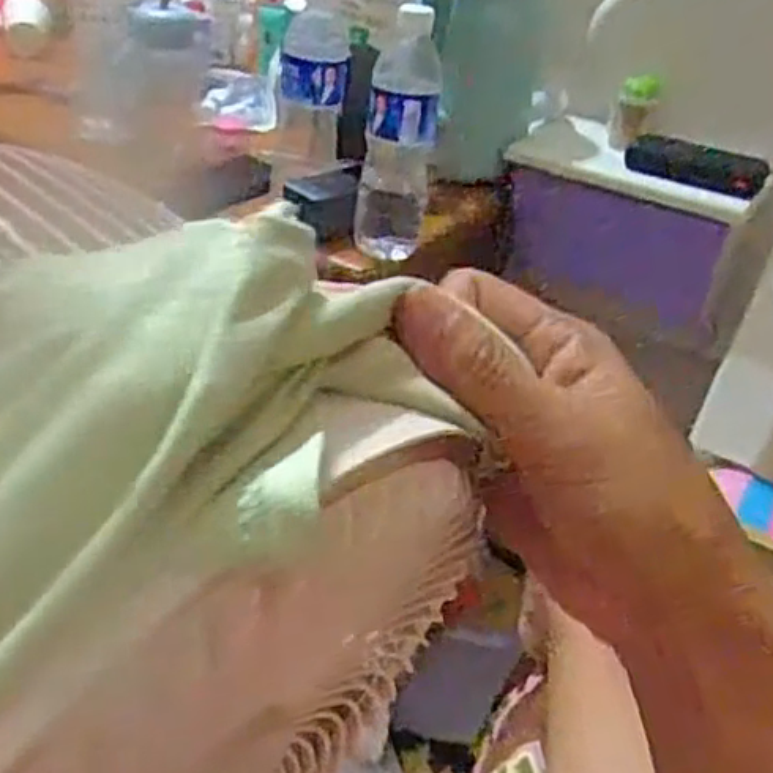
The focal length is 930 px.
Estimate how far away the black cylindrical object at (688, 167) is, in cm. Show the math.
Edge pixels: (626, 148), (766, 181)
Physical size ≈ 15.3 cm
Size in the image = √((766 - 626)² + (181 - 148)²) = 144 px
Depth = focal length × physical size / size in the image = 930 × 15.3 / 144 = 98.8 cm
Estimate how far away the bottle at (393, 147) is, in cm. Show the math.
Edge pixels: (416, 3), (384, 262)
Physical size ≈ 24.1 cm
Size in the image = √((416 - 384)² + (262 - 3)²) = 261 px
Depth = focal length × physical size / size in the image = 930 × 24.1 / 261 = 85.9 cm
